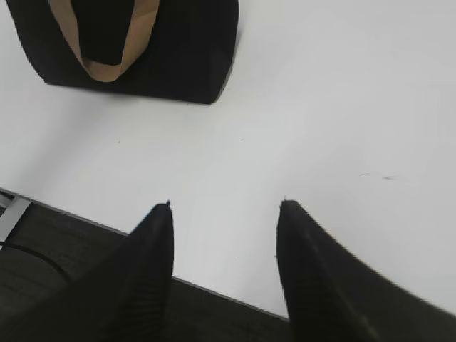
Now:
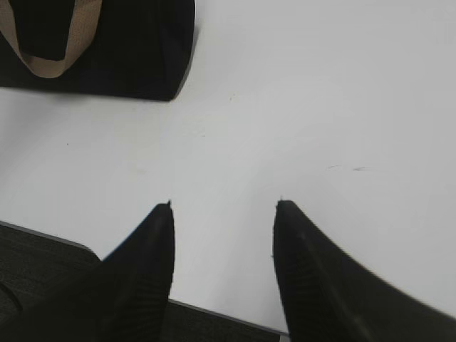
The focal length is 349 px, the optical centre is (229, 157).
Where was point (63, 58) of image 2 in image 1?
[118, 64]
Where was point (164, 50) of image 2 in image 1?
[210, 58]
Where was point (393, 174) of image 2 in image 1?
[423, 183]
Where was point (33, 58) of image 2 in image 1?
[92, 63]
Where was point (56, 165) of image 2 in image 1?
[110, 160]
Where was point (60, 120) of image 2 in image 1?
[113, 119]
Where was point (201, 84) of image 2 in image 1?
[241, 88]
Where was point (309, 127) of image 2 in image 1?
[343, 134]
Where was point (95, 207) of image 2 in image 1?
[144, 200]
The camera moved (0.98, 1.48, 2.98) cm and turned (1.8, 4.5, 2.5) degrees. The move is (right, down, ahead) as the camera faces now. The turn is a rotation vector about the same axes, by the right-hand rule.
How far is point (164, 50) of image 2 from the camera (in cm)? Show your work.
In image 1: (210, 58)
Lens distortion: small
With the camera's turn undone = (210, 58) rotated by (-1.8, -4.5, -2.5) degrees = (179, 71)
Disparity in y = 71 - 50 = 21 px
Pixels from centre = 71 - 157 = -86 px
Depth = (focal length * move down - pixels from centre * move ahead) / disparity = (349 * 1.48 - (-86) * 2.98) / 21 = (516.52 - (-256.28)) / 21 = 772.8 / 21 = 36.8 cm
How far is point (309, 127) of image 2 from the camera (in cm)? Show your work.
In image 1: (343, 134)
Lens distortion: small
With the camera's turn undone = (343, 134) rotated by (-1.8, -4.5, -2.5) degrees = (312, 141)
Disparity in y = 141 - 127 = 14 px
Pixels from centre = 141 - 157 = -16 px
Depth = (focal length * move down - pixels from centre * move ahead) / disparity = (349 * 1.48 - (-16) * 2.98) / 14 = (516.52 - (-47.68)) / 14 = 564.2 / 14 = 40.3 cm
